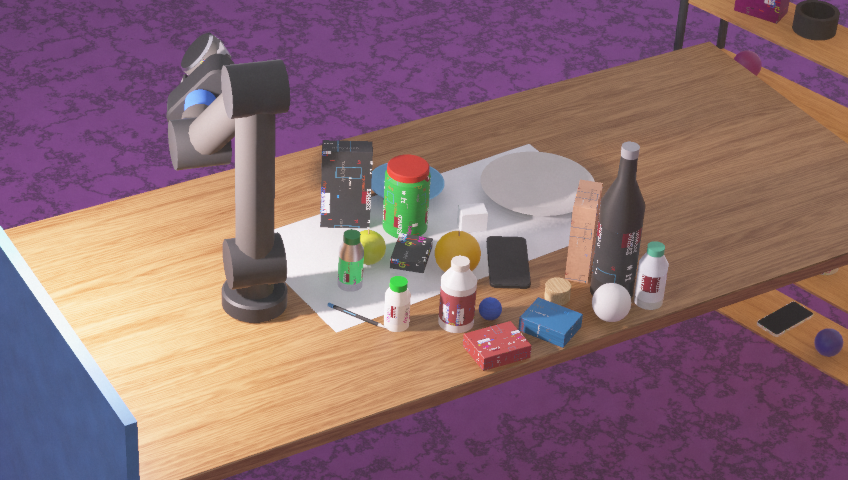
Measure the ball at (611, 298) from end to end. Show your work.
Real size ≈ 6.4 cm
Edges: (611, 283), (611, 321)
Apparent size = 321 - 283 = 38 px
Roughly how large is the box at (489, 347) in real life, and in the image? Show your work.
Real size ≈ 9.8 cm
Edges: (469, 353), (525, 338)
Apparent size = √((525 - 469)² + (353 - 338)²) = 58 px
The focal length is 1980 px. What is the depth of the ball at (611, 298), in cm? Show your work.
Depth = focal length × real size / apparent size = 1980 × 6.4 / 38 = 333.5 cm
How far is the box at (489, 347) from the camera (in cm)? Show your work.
Depth = focal length × real size / apparent size = 1980 × 9.8 / 58 = 334.6 cm
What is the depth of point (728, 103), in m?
4.004
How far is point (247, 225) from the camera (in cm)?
324.3
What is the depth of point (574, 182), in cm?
372.2
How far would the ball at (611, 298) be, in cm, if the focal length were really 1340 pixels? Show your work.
Depth = focal length × real size / apparent size = 1340 × 6.4 / 38 = 225.7 cm
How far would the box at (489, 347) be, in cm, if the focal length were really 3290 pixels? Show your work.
Depth = focal length × real size / apparent size = 3290 × 9.8 / 58 = 555.9 cm
